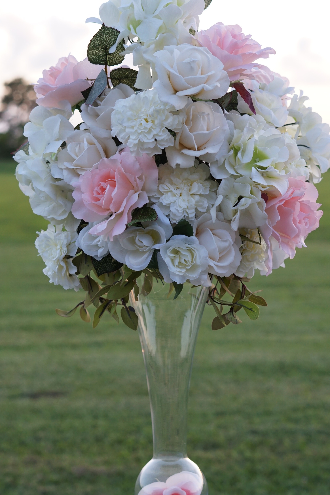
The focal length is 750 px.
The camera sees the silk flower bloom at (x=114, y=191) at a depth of 85.2 centimeters.
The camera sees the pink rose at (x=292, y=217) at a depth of 89.6 centimeters.
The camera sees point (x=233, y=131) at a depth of 88.7 centimeters.
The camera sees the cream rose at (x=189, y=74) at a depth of 84.7 centimeters.
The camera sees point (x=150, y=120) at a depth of 85.2 centimeters.
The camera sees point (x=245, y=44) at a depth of 91.1 centimeters.
